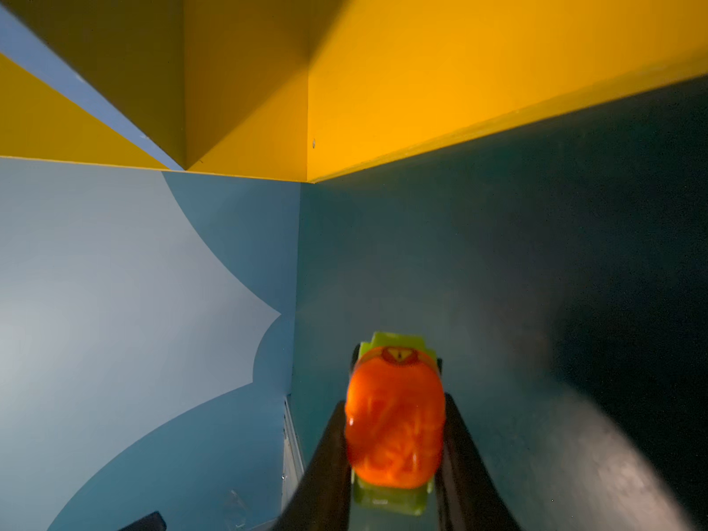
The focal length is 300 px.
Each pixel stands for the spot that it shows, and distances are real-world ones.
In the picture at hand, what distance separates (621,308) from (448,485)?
0.062 m

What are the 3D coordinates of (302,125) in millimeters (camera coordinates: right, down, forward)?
(-57, -148, 335)

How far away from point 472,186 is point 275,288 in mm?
436

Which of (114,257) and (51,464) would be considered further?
(51,464)

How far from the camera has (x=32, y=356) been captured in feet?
1.456

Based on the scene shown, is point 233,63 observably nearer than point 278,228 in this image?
Yes

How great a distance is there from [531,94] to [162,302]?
20.55 inches

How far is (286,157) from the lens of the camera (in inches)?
13.31

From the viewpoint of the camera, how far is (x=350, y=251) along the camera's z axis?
253mm

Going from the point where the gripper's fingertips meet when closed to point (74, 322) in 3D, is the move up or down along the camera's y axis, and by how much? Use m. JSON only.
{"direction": "down", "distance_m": 0.025}

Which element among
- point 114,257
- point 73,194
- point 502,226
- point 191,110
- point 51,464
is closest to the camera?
point 502,226

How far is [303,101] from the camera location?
1.084 ft

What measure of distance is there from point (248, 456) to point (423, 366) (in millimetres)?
653

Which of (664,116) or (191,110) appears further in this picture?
(191,110)

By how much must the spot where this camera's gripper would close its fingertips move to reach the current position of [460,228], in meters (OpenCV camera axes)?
(0.039, -0.061, 0.033)

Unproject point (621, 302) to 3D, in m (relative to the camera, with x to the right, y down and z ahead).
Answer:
(0.072, 0.009, 0.074)

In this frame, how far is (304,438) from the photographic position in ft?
1.436

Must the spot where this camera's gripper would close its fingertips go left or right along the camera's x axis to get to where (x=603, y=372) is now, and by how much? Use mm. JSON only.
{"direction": "right", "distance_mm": 61}

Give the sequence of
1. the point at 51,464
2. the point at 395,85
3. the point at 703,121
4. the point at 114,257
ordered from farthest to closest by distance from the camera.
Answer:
the point at 51,464, the point at 114,257, the point at 395,85, the point at 703,121

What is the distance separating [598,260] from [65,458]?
69.8cm

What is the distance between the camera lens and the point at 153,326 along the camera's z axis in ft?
1.571

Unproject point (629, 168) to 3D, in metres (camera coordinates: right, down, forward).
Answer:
(0.072, -0.024, 0.071)

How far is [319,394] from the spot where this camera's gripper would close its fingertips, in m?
0.280

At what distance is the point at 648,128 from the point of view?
0.066 meters

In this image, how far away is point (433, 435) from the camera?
7.0cm

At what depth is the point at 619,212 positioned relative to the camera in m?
0.074

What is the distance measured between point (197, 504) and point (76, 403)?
27.8 cm
